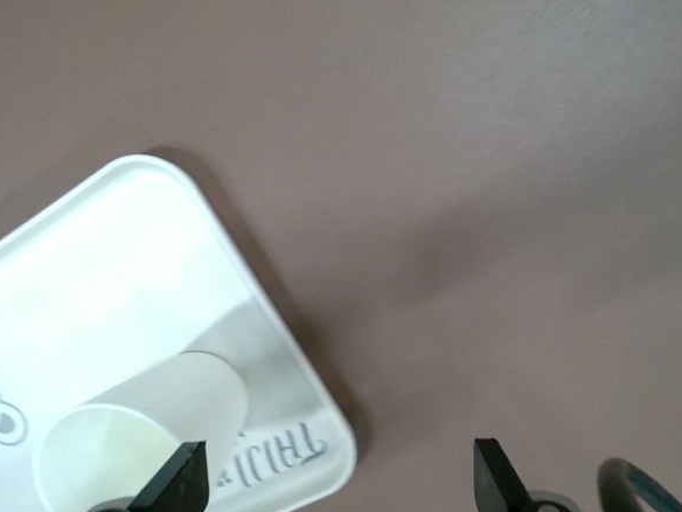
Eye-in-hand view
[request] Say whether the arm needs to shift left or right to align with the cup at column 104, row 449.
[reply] Left
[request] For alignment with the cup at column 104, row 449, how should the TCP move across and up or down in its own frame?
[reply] Left by 12.1 cm, then down by 3.0 cm
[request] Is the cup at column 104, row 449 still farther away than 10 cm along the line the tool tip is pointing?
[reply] Nope
